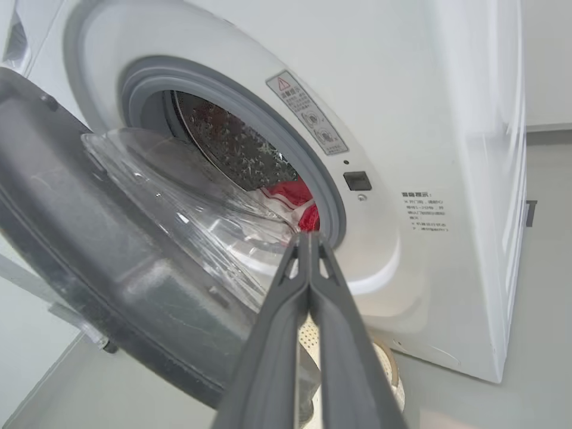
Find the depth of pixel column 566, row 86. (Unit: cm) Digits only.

60.8

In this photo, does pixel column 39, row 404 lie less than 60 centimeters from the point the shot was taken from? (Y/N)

N.

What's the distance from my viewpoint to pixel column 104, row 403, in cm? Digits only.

84.5

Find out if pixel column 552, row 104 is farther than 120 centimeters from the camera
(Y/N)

N.

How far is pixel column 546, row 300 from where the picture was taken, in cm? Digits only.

51.5

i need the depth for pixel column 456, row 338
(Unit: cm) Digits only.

38.5

